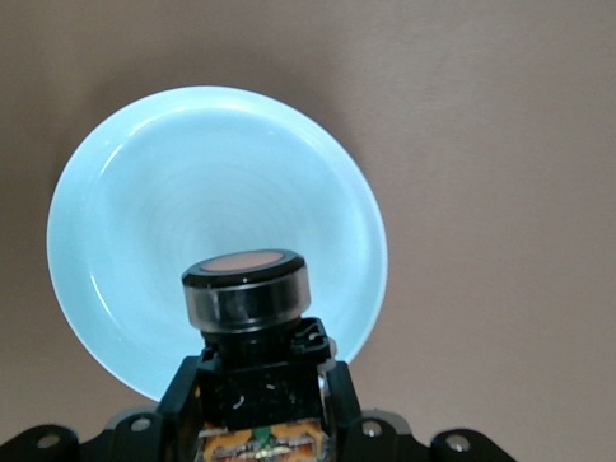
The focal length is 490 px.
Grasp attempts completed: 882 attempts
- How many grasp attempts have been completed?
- 882 attempts.
- Find the distance between the spot at (255, 336) and the camera. [millimeters]
- roughly 140 mm
- Please report the distance between the lens and the spot at pixel (551, 416). [millimeters]
- roughly 299 mm
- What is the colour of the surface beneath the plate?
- Brownish beige.
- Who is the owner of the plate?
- The photo cannot show that.
- Report the depth value at the blue plate at (173, 195). [millimeters]
- roughly 271 mm
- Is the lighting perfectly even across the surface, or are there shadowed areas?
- There are shadowed areas.
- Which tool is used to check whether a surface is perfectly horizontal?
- A spirit level.
